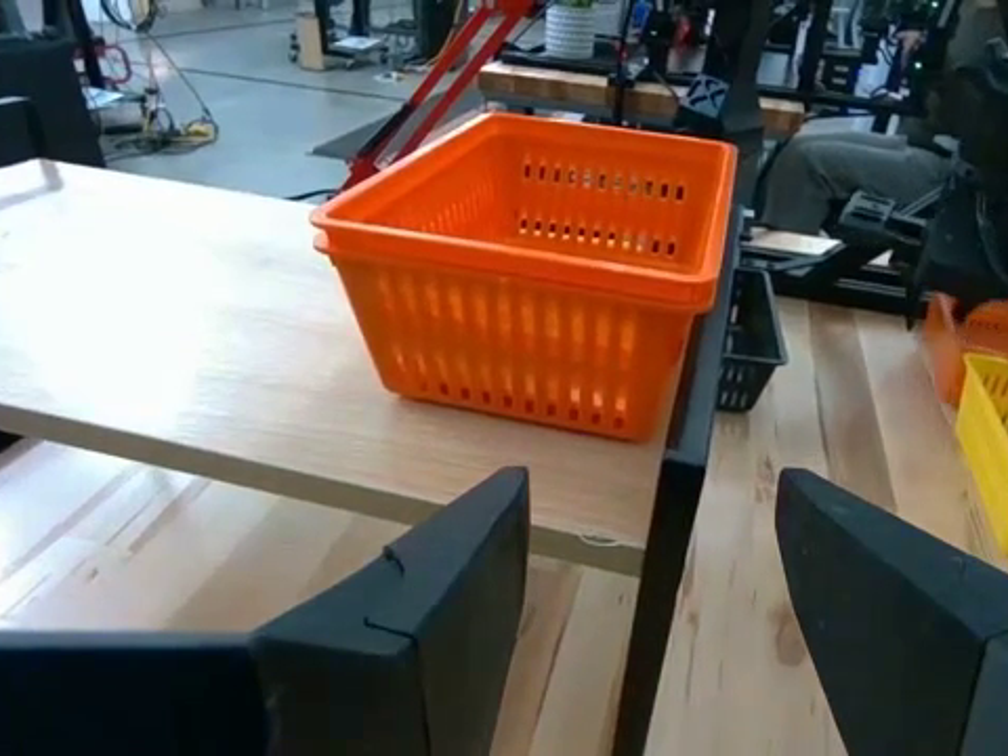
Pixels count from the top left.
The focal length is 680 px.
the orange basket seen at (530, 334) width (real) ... 11 centimeters
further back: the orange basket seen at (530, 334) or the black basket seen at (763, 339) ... the black basket
